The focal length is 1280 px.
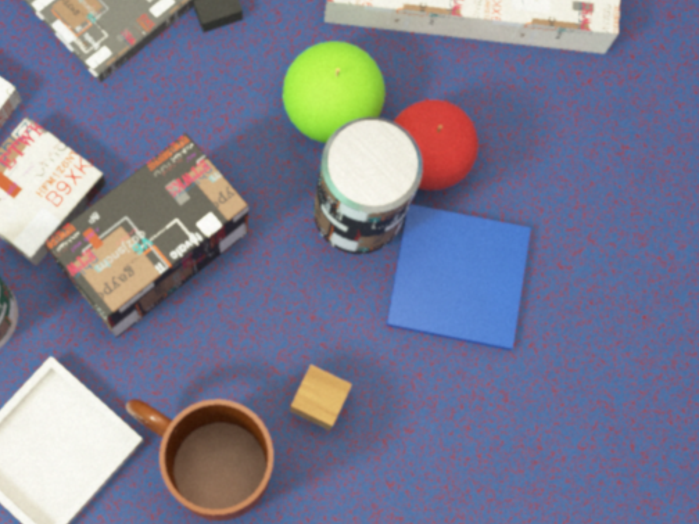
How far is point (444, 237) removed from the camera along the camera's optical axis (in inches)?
37.06

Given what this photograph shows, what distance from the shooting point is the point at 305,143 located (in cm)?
95.9

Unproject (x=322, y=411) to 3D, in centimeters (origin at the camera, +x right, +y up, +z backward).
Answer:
(-1.9, -10.2, -88.2)

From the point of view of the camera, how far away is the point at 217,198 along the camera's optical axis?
86.5cm

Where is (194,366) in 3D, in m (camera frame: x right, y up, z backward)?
(-0.111, -0.075, -0.914)

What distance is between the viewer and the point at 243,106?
3.157 feet

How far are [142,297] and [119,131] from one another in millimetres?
152

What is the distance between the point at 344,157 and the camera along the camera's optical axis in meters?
0.831

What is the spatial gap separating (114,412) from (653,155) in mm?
445

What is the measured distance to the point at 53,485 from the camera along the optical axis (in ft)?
2.901

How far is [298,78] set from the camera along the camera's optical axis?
35.74 inches

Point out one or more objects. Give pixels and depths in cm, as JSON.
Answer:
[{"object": "mug", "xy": [211, 456], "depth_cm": 89.6}, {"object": "can", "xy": [366, 185], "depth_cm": 82.7}, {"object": "tray", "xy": [49, 451], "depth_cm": 88.9}]

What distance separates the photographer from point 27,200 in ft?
2.971
